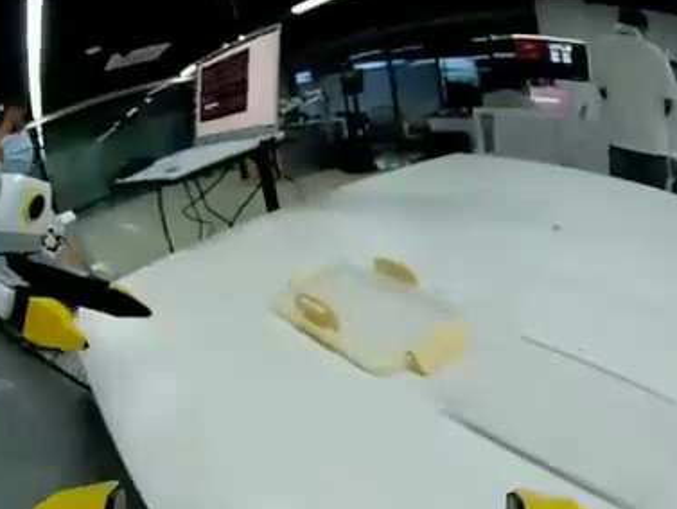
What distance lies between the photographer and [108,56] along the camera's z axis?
4.312 m

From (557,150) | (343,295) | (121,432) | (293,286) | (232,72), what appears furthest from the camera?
(557,150)

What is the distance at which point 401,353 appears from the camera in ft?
0.947

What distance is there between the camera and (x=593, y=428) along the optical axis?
18.8 cm

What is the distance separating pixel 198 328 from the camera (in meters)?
0.373

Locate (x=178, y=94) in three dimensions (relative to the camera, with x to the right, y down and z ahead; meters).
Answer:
(-2.314, -2.538, 5.083)

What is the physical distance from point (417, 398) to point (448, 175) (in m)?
0.751

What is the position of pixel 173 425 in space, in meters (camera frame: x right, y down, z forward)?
(-0.123, 0.124, 0.243)

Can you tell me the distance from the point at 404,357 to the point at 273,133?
58.9 centimetres

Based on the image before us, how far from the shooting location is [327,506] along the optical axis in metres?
0.173

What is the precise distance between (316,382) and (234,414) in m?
0.067

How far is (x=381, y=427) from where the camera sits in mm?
224

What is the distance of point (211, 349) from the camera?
331mm

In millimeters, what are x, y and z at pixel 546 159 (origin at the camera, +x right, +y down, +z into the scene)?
(823, -411, 1326)

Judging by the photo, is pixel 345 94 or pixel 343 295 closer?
pixel 343 295

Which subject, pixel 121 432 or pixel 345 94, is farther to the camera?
pixel 345 94

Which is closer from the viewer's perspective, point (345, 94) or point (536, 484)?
point (536, 484)

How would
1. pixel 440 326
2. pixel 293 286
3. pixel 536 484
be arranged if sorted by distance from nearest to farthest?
pixel 536 484, pixel 440 326, pixel 293 286

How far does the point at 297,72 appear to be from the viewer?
518.5cm

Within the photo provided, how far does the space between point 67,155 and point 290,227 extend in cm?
574.0

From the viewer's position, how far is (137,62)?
4.668m

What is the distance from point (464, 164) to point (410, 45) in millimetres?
4267

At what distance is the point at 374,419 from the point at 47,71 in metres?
6.015
